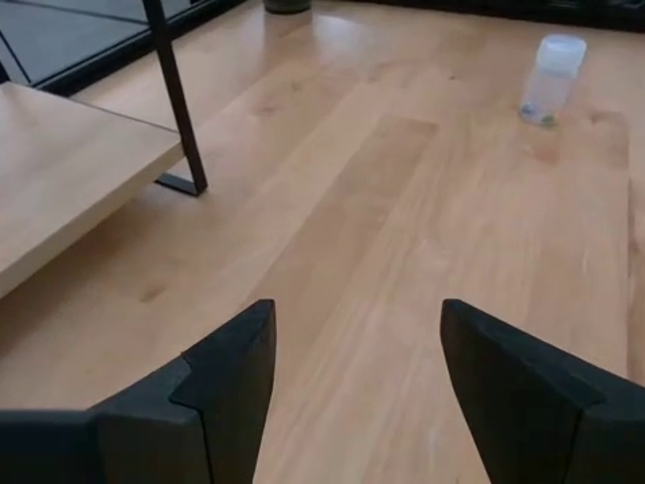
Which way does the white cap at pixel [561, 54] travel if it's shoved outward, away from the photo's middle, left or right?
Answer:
right
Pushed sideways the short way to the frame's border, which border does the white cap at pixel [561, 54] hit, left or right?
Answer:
right
